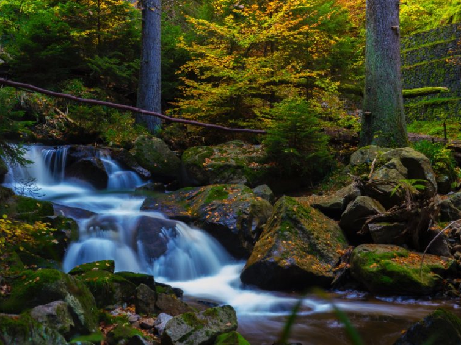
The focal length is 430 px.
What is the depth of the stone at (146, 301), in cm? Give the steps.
Endpoints: (144, 283), (144, 314)
Actual size ~ 33.7 cm
Size in the image = 314 - 283 = 31 px
Distance from the camera = focal length * actual size / size in the image = 430 * 33.7 / 31 = 467.5 cm
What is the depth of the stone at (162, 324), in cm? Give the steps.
Endpoints: (170, 315), (157, 333)
Actual size ~ 22.6 cm
Size in the image = sqrt((170 - 157)**2 + (333 - 315)**2) = 22 px
Distance from the camera = focal length * actual size / size in the image = 430 * 22.6 / 22 = 441.7 cm
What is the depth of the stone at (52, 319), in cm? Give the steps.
Endpoints: (31, 309), (71, 330)
Actual size ~ 35.3 cm
Size in the image = sqrt((71 - 31)**2 + (330 - 309)**2) = 45 px
Distance from the camera = focal length * actual size / size in the image = 430 * 35.3 / 45 = 337.3 cm
